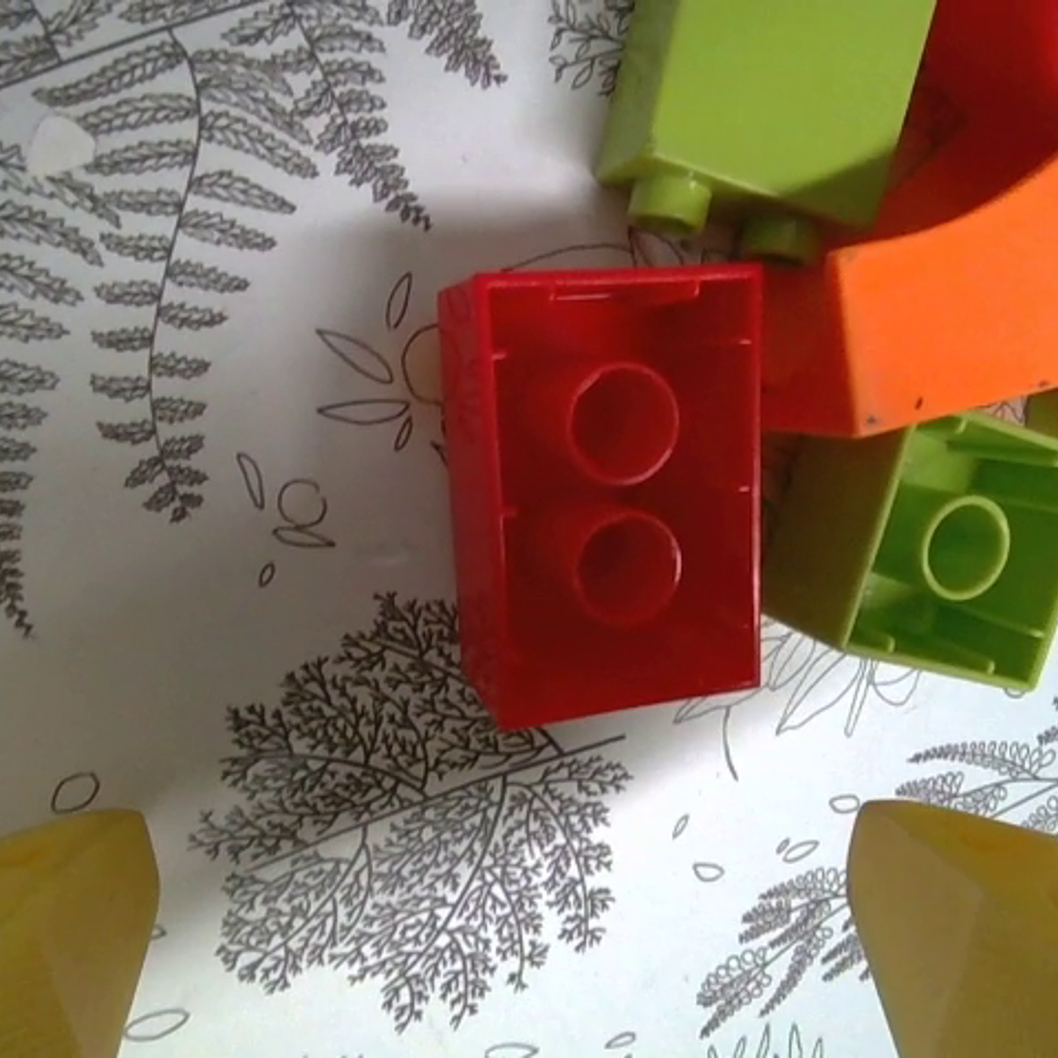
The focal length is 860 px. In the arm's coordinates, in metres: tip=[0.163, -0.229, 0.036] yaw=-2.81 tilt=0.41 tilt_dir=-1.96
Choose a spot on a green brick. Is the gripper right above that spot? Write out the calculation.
Green brick: at (964, 547)
Where the gripper would land: (452, 758)
Offset right in the picture: about 0.065 m
Offset up in the picture: about 0.028 m
Picture right, in the arm's axes = (cos(yaw), sin(yaw)) = (cos(-2.81), sin(-2.81)) = (-0.946, -0.326)
Picture up, in the arm's axes = (-sin(yaw), cos(yaw)) = (0.326, -0.946)
Move = offset right * picture right + offset up * picture up = 0.065 * (-0.946, -0.326) + 0.028 * (0.326, -0.946) = (-0.052, -0.048) m
Target = tip + move = (0.163, -0.229) + (-0.052, -0.048) = (0.111, -0.277) m
Length of the move = sqrt((-0.052)^2 + (-0.048)^2) = 0.071 m
Lined up (within 0.02 m)? 0.071 >= 0.02, so no
